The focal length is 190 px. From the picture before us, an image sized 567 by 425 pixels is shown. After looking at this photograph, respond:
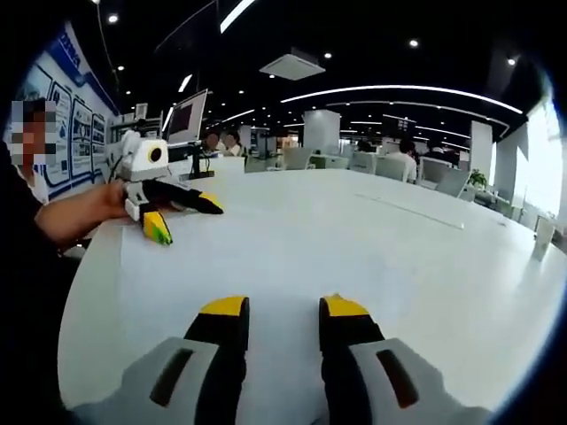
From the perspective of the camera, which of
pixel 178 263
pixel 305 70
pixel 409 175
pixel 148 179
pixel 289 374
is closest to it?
pixel 289 374

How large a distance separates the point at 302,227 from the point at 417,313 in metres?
0.184

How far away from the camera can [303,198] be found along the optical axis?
0.399 metres

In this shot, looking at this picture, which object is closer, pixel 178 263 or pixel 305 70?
pixel 178 263

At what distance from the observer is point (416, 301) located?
11.2cm

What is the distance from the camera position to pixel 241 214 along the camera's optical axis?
29.3cm

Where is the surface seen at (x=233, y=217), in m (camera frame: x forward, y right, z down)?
(0.282, -0.078, 0.003)

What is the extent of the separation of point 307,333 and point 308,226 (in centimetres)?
17.4

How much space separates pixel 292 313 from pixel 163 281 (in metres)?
0.111

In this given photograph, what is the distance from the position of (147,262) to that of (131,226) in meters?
0.130

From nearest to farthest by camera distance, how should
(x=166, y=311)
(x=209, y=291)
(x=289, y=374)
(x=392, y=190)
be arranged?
(x=289, y=374)
(x=166, y=311)
(x=209, y=291)
(x=392, y=190)

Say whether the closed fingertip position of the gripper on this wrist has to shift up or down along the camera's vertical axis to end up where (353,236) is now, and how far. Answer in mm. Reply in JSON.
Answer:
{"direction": "up", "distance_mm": 27}

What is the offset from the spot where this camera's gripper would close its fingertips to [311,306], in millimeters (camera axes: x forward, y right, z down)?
(-8, 8, 9)

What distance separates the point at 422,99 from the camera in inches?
125.22

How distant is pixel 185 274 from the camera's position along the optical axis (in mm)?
142

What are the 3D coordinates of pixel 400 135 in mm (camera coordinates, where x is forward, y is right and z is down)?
(2287, 1796, -1241)

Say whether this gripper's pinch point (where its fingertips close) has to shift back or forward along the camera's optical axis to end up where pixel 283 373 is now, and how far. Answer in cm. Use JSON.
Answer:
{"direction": "back", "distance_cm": 5.7}

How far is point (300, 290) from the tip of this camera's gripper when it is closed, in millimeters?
9

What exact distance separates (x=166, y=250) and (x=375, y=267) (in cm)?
22.0

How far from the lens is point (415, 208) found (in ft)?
1.227

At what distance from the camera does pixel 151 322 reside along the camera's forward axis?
8.6 cm

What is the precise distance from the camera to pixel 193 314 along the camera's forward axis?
0.103 meters

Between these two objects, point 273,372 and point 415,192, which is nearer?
point 273,372

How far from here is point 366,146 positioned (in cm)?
346.1

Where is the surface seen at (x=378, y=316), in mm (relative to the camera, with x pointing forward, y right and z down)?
(105, 67, 72)

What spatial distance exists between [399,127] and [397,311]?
120.05 inches

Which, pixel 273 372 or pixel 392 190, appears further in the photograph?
pixel 392 190
